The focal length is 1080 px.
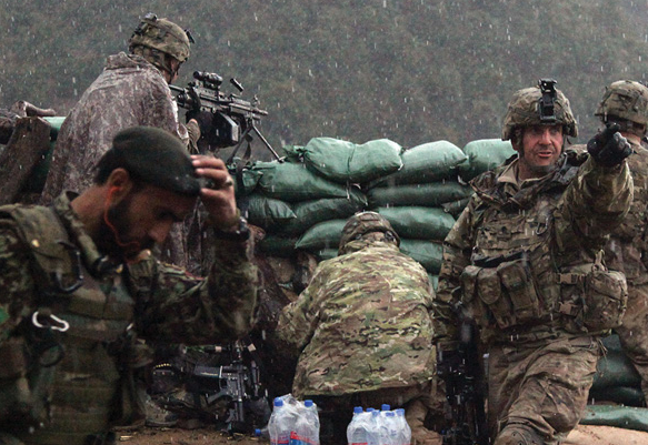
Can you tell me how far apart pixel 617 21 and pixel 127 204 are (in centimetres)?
3181

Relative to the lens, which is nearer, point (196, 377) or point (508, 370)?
point (508, 370)

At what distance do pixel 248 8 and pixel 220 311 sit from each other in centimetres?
2887

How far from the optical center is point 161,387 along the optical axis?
693cm

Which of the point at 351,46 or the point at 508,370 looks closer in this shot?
the point at 508,370

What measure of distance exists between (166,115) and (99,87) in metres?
0.42

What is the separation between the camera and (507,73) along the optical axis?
29.0m

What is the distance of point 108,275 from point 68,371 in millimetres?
228

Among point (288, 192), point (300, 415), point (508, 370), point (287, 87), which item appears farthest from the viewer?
point (287, 87)

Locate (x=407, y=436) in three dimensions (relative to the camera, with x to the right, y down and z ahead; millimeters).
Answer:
(445, 1146, 5713)

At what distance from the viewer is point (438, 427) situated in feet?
19.6

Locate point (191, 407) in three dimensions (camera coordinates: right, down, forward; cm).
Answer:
(-83, 117, 683)

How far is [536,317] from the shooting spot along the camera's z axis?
14.0 feet

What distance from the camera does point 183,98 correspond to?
273 inches

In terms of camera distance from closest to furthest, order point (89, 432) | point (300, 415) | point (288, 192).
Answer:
1. point (89, 432)
2. point (300, 415)
3. point (288, 192)

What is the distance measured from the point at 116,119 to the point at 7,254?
3.70 meters

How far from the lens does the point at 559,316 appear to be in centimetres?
427

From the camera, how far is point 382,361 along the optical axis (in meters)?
5.89

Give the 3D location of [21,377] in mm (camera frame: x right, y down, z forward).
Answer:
(-643, 333, 2334)

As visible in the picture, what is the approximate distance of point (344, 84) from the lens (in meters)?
27.6

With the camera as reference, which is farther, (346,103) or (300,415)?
(346,103)

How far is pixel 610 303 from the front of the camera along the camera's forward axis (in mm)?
4222

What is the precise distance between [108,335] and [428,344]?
3.77m
